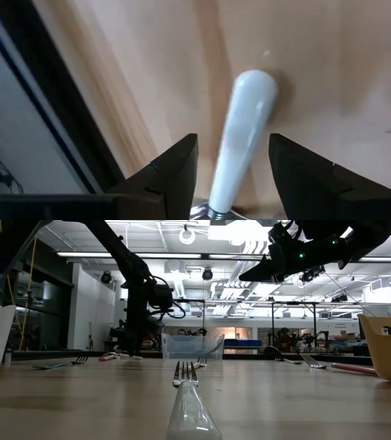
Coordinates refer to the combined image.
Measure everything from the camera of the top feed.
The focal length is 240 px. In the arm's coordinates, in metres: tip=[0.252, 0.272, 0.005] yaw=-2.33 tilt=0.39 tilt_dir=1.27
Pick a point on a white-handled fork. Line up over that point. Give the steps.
White-handled fork: at (244, 134)
Spot straight below the gripper: (238, 142)
Offset right in the picture: about 0.002 m
Offset up in the picture: about 0.005 m
Picture right, in the arm's axes = (cos(yaw), sin(yaw)) = (cos(-2.33), sin(-2.33)) = (-0.688, -0.725)
Picture up, in the arm's axes = (-sin(yaw), cos(yaw)) = (0.725, -0.688)
Move = offset right * picture right + offset up * picture up = 0.002 * (-0.688, -0.725) + 0.005 * (0.725, -0.688) = (0.002, -0.005) m
Target = tip + move = (0.252, 0.272) + (0.002, -0.005) = (0.254, 0.267) m
Length of the move = sqrt(0.002^2 + (-0.005)^2) = 0.005 m
Lined up to begin with (within 0.02 m)? 0.005 < 0.02, so yes
